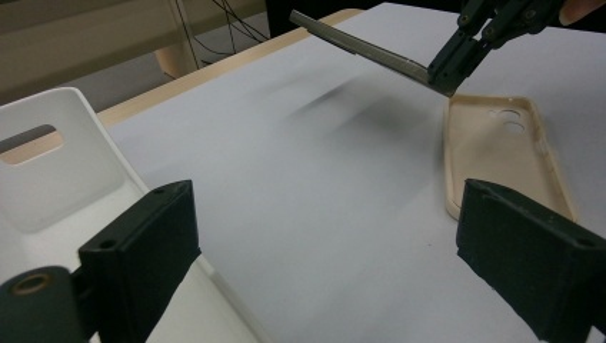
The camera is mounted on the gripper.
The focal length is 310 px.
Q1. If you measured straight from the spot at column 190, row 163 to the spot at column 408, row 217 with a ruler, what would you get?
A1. 20.7 centimeters

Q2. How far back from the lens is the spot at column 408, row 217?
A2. 23.6 centimeters

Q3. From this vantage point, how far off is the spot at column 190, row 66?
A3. 171.4 centimeters

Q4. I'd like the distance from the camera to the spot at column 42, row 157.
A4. 23.9 centimeters

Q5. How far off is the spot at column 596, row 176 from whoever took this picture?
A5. 24.9 centimeters

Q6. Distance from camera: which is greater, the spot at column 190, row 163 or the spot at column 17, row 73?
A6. the spot at column 17, row 73

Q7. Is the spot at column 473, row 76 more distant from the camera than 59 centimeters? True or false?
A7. false

